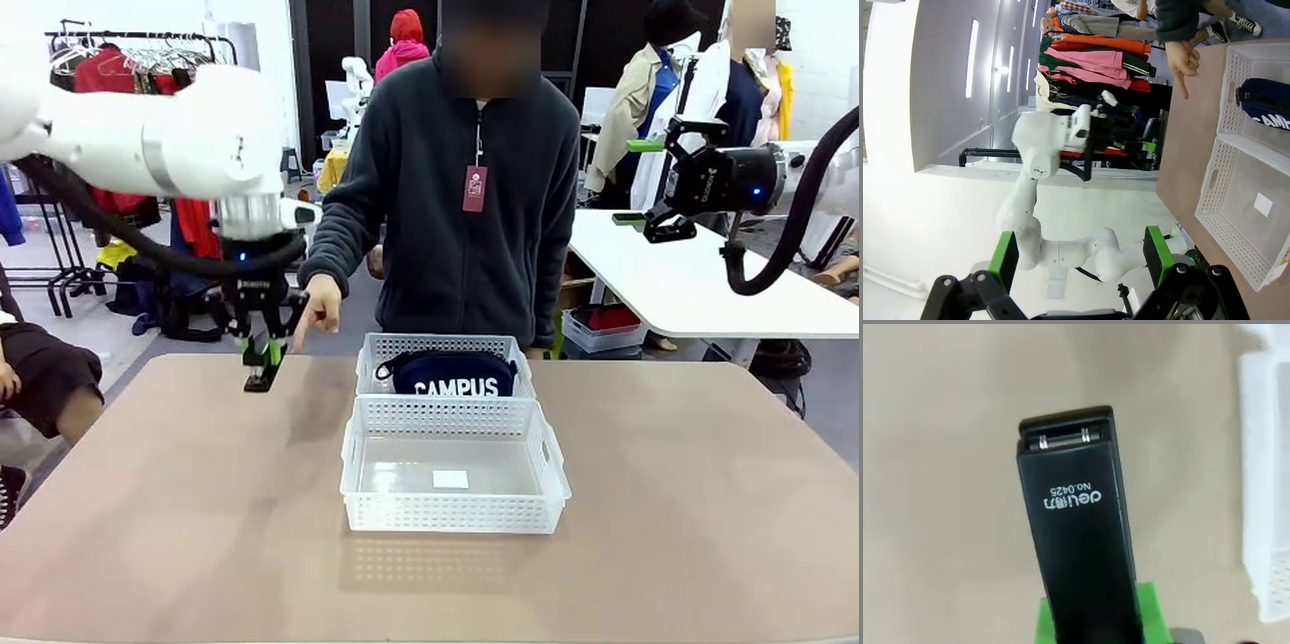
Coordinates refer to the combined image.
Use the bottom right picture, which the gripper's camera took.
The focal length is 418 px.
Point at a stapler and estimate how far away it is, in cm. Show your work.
Position in the image: (1078, 548)
Edge pixels: (1044, 579), (1134, 565)
Span in the image = √((1134 − 1044)² + (579 − 565)²) = 91 px
Real span ≈ 2.7 cm
Distance from the camera = focal length × real span / span in the image = 418 × 2.7 / 91 = 12.4 cm
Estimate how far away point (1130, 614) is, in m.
0.122
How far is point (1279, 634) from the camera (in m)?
0.425
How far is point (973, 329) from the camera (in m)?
0.274
